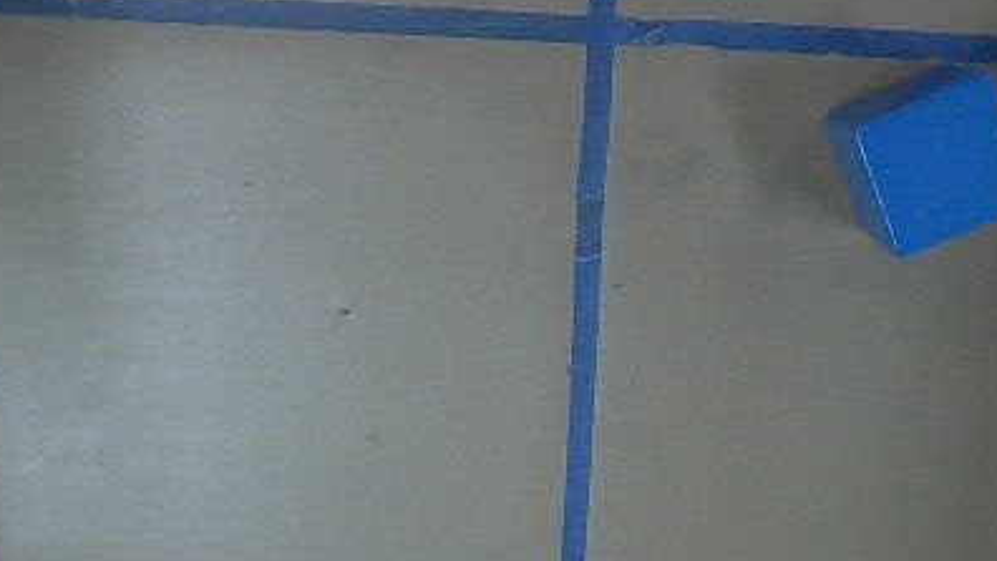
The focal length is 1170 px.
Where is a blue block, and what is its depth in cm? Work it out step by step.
Location: (927, 157)
Edge pixels: (903, 85), (959, 233)
Size in the image = sqrt((959 - 903)**2 + (233 - 85)**2) = 158 px
Physical size ~ 5.4 cm
Depth = focal length * physical size / size in the image = 1170 * 5.4 / 158 = 40.0 cm
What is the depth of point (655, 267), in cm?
45.0
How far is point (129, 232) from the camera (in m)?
0.440
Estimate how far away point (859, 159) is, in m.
0.394
